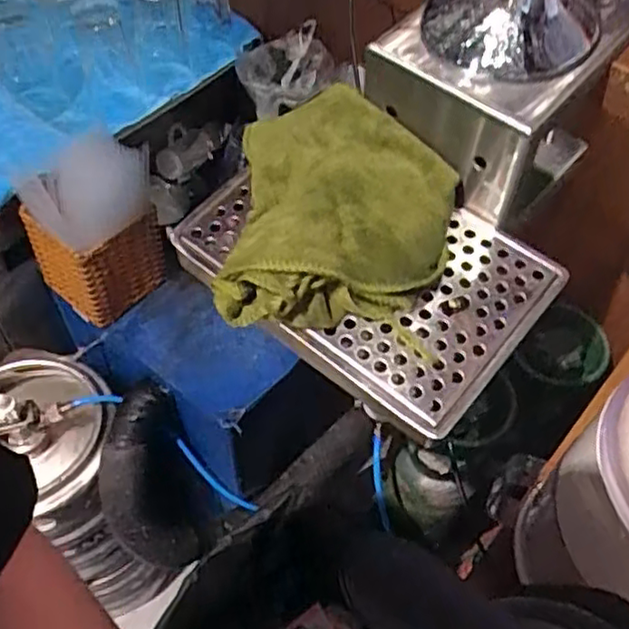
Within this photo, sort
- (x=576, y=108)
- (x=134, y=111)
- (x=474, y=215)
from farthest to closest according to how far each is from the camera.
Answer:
(x=134, y=111)
(x=576, y=108)
(x=474, y=215)

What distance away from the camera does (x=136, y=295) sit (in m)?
0.91

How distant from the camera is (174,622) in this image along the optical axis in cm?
89.9

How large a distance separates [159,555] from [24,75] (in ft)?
2.17

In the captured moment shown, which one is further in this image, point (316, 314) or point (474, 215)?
point (474, 215)

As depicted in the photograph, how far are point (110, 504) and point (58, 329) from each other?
0.30 m

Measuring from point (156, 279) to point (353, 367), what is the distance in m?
0.54

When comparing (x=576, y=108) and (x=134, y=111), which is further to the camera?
(x=134, y=111)

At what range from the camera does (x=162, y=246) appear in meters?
0.86

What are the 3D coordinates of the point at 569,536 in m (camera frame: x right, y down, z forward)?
(0.183, 0.159, 0.481)

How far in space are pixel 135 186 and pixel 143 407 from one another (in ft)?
0.94

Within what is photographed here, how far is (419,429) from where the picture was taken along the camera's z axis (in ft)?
1.33

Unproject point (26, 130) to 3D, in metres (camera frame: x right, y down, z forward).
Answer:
(-0.367, -0.234, 0.856)

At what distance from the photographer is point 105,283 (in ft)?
2.79

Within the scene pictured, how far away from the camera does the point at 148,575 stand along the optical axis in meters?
1.15

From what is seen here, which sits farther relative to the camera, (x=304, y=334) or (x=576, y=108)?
(x=576, y=108)

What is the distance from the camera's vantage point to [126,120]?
85.0 centimetres

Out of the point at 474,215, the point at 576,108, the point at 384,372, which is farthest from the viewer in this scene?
the point at 576,108

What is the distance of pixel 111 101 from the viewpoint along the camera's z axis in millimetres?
833

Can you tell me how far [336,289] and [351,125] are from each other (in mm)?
133

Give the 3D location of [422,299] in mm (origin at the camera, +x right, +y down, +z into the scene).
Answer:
(71, -10, 442)

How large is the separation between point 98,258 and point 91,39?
27.0cm

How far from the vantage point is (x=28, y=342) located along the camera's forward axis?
101.9 centimetres
